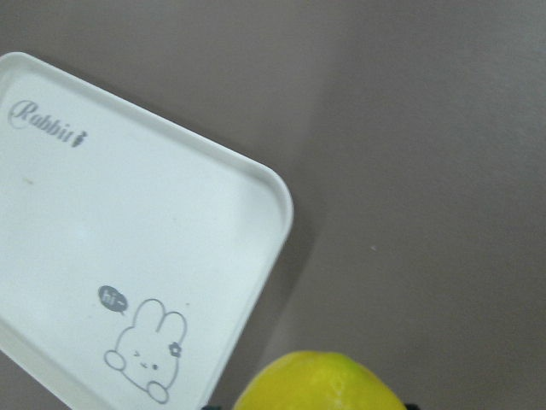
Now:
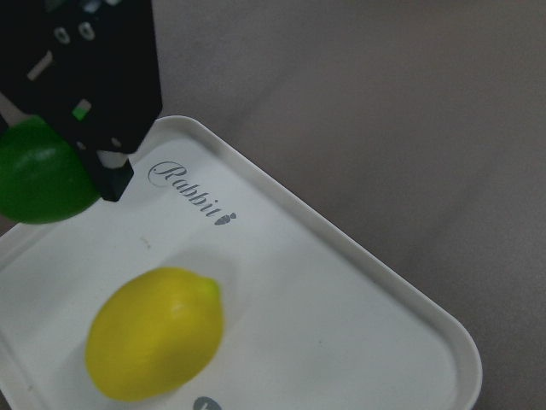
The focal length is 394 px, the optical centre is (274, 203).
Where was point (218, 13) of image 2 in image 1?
out of view
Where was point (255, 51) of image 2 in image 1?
out of view
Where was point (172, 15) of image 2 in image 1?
out of view
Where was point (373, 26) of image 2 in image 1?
out of view
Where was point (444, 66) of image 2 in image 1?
out of view
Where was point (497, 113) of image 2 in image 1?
out of view
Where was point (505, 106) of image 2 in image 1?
out of view
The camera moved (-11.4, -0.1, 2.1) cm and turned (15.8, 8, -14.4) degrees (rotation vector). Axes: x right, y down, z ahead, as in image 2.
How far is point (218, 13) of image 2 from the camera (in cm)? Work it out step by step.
In image 1: out of view, so can't triangulate
Depth by eye ≈ 42.4 cm
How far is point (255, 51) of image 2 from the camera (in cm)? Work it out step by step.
In image 1: out of view, so can't triangulate
Depth by eye ≈ 38.9 cm
